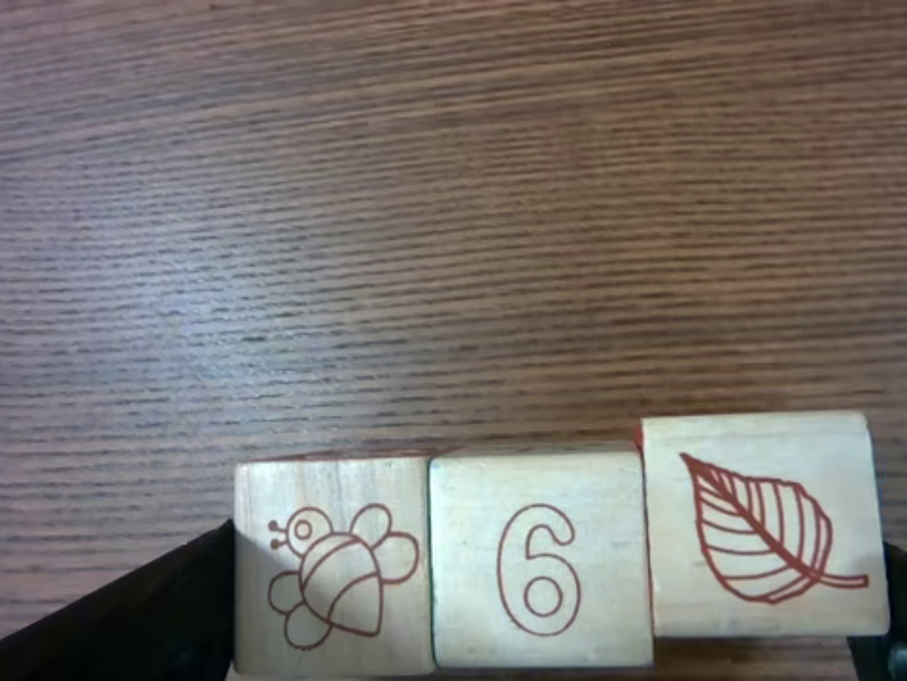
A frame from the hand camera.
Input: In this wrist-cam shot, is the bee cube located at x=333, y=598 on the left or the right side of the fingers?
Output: Should be left.
